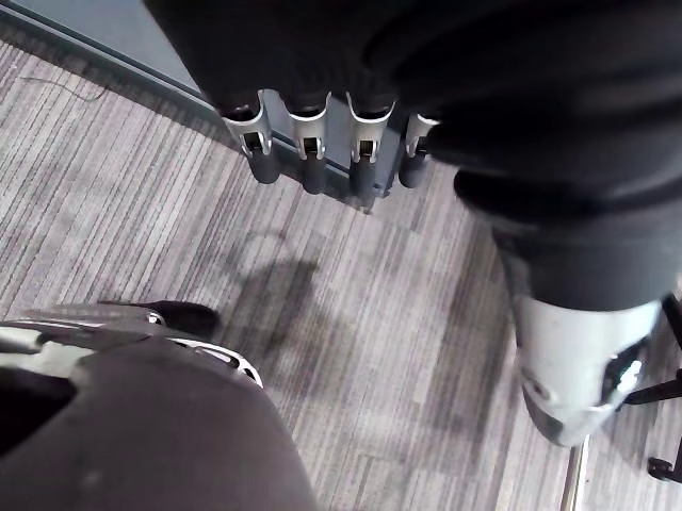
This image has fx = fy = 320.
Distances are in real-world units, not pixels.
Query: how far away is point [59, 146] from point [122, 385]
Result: Around 54.4cm.
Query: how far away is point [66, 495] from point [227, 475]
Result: Around 5.2cm.
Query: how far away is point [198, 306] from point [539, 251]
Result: Around 56.5cm.
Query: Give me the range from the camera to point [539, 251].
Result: It's roughly 6.7cm from the lens.
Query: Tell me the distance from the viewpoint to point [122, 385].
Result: It's about 14.9cm away.
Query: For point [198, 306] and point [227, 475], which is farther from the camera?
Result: Point [198, 306] is farther.
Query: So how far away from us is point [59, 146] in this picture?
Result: It's about 49.6cm away.
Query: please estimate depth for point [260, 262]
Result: Depth: 58.1cm.
